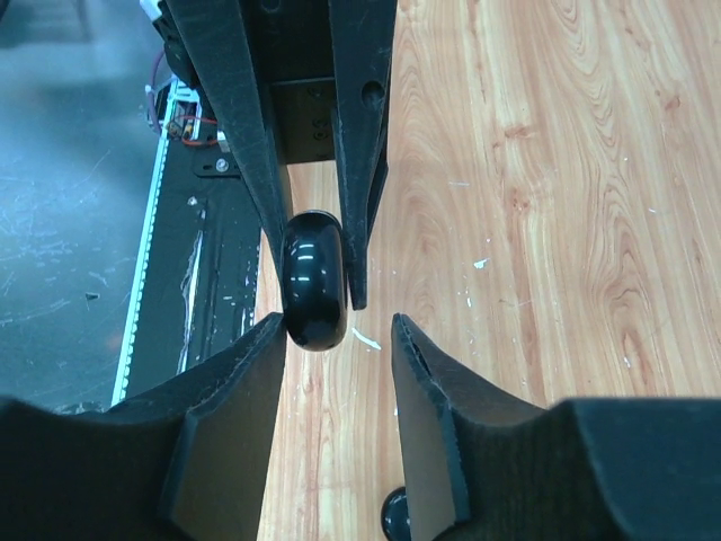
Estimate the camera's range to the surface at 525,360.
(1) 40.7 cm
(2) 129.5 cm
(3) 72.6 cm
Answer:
(1)
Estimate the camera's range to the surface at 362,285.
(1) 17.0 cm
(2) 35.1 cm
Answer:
(1)
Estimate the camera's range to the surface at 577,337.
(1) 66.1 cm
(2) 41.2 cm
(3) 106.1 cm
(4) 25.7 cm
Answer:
(2)
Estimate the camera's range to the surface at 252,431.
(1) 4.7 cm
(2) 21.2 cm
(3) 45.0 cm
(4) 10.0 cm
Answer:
(4)
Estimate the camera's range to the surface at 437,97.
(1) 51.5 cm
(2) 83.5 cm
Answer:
(1)
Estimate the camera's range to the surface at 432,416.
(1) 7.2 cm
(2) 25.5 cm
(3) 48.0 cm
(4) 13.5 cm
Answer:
(1)
